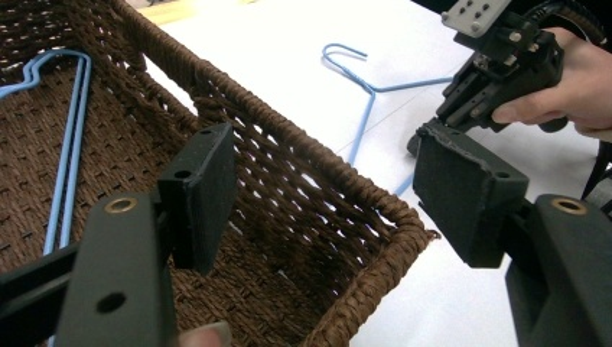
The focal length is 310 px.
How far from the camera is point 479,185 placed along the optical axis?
8.1 cm

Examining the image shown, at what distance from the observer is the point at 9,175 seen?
0.23 m

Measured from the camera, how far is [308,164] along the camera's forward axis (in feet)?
0.48

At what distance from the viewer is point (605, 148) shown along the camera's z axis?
0.37m

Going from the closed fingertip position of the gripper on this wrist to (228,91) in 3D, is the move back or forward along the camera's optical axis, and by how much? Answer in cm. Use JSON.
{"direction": "forward", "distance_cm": 5.9}

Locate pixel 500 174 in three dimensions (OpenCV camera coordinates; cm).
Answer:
(4.9, 0.0, 7.9)

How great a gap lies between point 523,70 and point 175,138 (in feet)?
0.90

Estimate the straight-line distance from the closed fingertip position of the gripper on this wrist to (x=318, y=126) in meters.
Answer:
0.22

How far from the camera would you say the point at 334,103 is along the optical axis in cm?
35.6

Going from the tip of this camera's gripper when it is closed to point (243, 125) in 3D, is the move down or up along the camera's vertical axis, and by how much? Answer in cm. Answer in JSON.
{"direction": "up", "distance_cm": 2.2}

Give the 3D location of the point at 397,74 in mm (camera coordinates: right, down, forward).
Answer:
(122, -132, 417)

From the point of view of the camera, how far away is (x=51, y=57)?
0.30m

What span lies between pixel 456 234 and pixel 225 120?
5.44 inches

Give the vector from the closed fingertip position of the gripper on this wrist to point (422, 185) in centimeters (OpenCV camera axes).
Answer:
(3.8, 0.9, 0.8)

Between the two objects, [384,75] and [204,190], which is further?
[384,75]

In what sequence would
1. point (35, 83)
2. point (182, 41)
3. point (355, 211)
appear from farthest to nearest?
1. point (182, 41)
2. point (35, 83)
3. point (355, 211)

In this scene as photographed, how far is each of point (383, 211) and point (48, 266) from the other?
10.3 centimetres

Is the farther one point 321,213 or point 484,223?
point 321,213

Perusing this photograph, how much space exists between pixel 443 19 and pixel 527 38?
6.4cm

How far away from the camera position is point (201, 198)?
7.9cm

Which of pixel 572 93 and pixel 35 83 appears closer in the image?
pixel 572 93

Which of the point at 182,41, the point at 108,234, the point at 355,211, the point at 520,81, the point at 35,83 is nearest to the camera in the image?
the point at 108,234

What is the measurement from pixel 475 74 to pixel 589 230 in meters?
0.26

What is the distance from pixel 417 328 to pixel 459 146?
16.5 centimetres

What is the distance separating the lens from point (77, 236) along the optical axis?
0.697ft

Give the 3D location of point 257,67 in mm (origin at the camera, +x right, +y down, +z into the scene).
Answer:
(-58, -128, 378)

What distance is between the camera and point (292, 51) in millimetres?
414
